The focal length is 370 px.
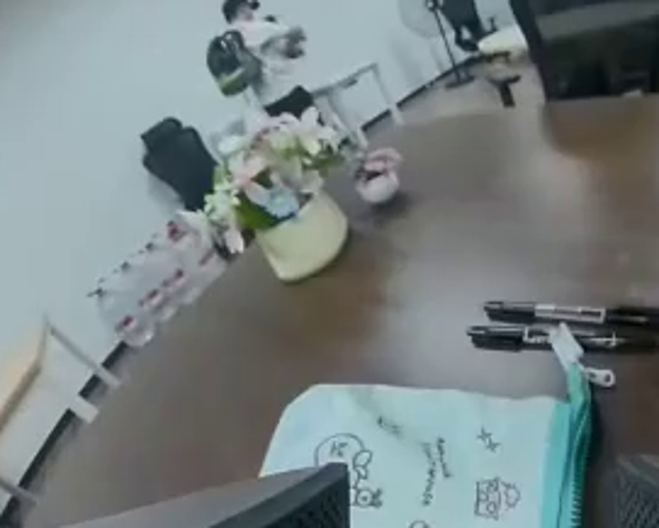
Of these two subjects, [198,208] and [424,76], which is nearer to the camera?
[198,208]

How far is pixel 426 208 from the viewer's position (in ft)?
1.558

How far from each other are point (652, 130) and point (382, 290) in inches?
16.35

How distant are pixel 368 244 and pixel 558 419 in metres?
0.336

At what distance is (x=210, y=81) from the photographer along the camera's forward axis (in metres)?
3.257

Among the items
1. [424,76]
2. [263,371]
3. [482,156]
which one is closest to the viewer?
[263,371]

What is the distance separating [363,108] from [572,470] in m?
4.454

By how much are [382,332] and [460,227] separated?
0.511ft

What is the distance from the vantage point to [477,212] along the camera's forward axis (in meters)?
0.402

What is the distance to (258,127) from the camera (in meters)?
0.463

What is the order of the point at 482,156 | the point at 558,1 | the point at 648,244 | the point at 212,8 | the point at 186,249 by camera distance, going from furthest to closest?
the point at 212,8 → the point at 186,249 → the point at 558,1 → the point at 482,156 → the point at 648,244

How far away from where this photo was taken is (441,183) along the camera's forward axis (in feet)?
1.672

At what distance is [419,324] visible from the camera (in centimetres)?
31.9

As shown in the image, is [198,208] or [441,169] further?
[198,208]

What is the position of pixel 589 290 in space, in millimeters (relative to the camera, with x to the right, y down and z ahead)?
(196, 20, 233)

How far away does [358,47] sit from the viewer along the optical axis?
4012 mm

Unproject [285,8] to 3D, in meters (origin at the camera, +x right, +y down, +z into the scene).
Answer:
(-0.602, -2.495, 3.492)

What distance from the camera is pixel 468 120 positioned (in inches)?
26.86

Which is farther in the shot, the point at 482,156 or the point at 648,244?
the point at 482,156

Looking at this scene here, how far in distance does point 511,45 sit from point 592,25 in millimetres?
900

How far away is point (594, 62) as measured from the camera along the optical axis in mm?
674

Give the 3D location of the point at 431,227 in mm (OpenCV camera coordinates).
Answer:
(119, -45, 431)

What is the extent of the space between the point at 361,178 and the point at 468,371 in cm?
35.2
